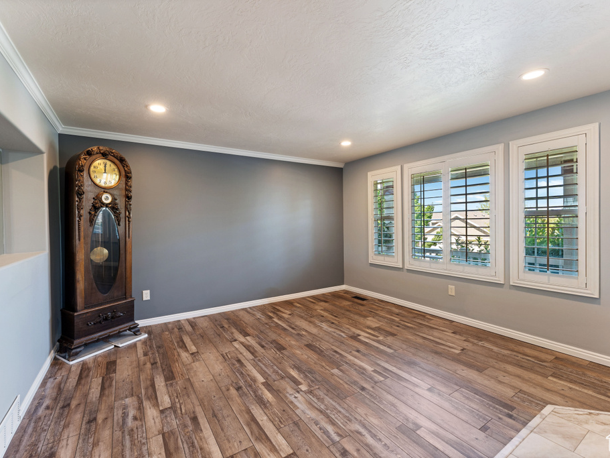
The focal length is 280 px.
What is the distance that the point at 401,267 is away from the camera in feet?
14.1

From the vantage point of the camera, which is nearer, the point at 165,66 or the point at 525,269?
the point at 165,66

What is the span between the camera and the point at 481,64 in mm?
2053

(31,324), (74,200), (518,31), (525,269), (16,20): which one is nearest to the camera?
(16,20)

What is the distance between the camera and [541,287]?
2.93 meters

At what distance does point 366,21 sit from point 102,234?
9.78ft

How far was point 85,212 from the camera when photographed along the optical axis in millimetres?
2626

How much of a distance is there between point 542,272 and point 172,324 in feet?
13.8

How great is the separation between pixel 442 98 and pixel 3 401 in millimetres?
3849

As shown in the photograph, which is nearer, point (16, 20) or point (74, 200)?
point (16, 20)

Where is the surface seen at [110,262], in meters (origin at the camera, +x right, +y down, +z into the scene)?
(-2.07, 0.36, 2.85)

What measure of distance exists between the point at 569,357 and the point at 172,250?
14.6ft

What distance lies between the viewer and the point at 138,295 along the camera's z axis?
3418 millimetres

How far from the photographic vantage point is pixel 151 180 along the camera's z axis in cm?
351

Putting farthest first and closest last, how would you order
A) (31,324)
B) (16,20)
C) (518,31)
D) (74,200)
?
(74,200) > (31,324) > (518,31) > (16,20)

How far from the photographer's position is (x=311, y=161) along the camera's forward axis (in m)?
4.94

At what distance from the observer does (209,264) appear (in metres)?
3.95

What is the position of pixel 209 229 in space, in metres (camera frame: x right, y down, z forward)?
(-1.39, 0.00, 3.96)

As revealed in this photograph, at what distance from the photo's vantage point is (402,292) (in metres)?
4.31

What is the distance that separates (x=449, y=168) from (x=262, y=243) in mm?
2847

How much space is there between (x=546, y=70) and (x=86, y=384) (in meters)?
4.31

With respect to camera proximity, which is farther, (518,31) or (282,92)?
(282,92)

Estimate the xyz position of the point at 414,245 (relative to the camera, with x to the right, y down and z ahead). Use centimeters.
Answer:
(157, 24, 412)
